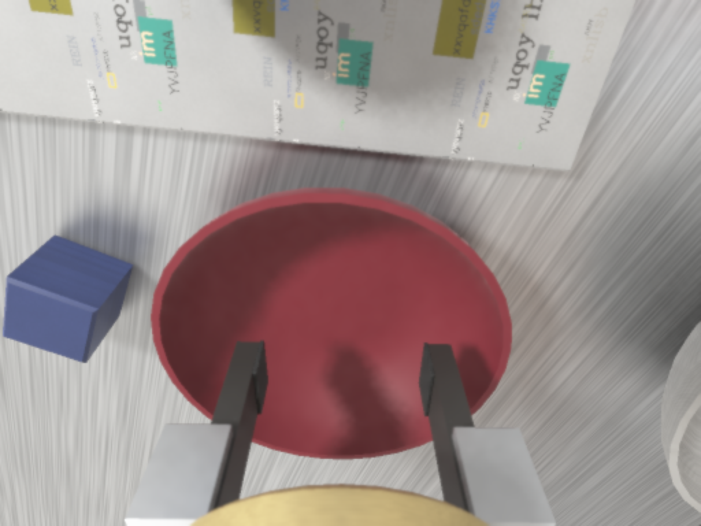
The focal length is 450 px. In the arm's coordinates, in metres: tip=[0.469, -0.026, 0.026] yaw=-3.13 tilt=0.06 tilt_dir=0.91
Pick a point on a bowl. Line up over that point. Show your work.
Bowl: pixel (330, 317)
Where the gripper would land: (347, 302)
Offset right in the image: about -0.007 m
Offset up in the image: about -0.008 m
Image right, in the arm's axes = (cos(yaw), sin(yaw)) = (cos(-3.13), sin(-3.13)) = (-1.000, -0.012)
Image up, in the arm's axes = (-sin(yaw), cos(yaw)) = (0.012, -1.000)
Move = offset right * image right + offset up * image up = -0.007 * (-1.000, -0.012) + (-0.008) * (0.012, -1.000) = (0.007, 0.008) m
New position = tip + move = (0.469, -0.026) + (0.007, 0.008) = (0.476, -0.018) m
Distance to move = sqrt(0.007^2 + 0.008^2) = 0.011 m
Lined up already (within 0.02 m)? 0.011 < 0.02, so yes
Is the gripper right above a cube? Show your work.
Cube: pixel (65, 299)
Where the gripper would land: (347, 302)
Offset right in the image: about -0.103 m
Offset up in the image: about 0.018 m
Image right, in the arm's axes = (cos(yaw), sin(yaw)) = (cos(-3.13), sin(-3.13)) = (-1.000, -0.012)
Image up, in the arm's axes = (-sin(yaw), cos(yaw)) = (0.012, -1.000)
Move = offset right * image right + offset up * image up = -0.103 * (-1.000, -0.012) + 0.018 * (0.012, -1.000) = (0.103, -0.017) m
New position = tip + move = (0.469, -0.026) + (0.103, -0.017) = (0.572, -0.043) m
Distance to move = sqrt(0.103^2 + (-0.017)^2) = 0.104 m
Lined up (within 0.02 m)? 0.104 >= 0.02, so no
